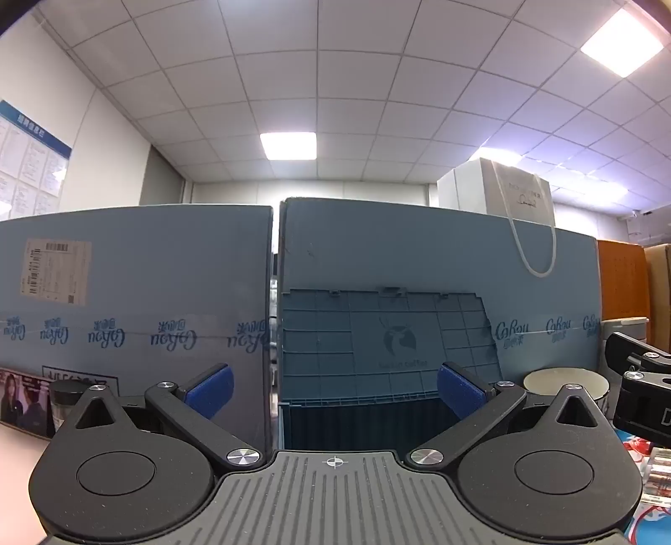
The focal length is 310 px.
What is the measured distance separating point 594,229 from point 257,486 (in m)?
6.113

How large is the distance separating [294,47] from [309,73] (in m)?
0.310

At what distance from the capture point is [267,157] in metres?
3.408

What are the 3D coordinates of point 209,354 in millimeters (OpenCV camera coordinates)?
(-129, 65, 296)

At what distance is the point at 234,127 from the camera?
2.685m

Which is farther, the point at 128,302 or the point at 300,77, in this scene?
the point at 300,77

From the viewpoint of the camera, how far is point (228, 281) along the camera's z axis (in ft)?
0.996

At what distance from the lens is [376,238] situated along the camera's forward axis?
302 millimetres

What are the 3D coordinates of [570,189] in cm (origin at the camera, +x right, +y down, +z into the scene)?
(347.7, -149.2, 350.3)

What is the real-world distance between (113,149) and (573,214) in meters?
6.281

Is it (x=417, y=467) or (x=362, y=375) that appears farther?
(x=362, y=375)

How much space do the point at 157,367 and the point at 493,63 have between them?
2.586 meters

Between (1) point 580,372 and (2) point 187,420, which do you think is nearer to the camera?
(2) point 187,420

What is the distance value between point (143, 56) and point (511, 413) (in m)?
2.651

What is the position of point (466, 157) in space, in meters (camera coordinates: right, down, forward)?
(1.521, -1.552, 3.214)

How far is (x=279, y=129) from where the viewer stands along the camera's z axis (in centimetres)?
280.2

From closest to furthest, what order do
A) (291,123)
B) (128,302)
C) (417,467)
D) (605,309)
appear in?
(417,467)
(128,302)
(605,309)
(291,123)

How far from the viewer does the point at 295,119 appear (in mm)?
2625

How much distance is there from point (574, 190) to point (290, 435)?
203.23 inches

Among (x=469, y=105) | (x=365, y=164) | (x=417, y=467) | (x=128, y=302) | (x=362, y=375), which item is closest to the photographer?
(x=417, y=467)

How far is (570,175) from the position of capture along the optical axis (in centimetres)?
313.2

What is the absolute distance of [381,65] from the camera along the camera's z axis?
185.9cm

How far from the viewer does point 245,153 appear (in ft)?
10.703
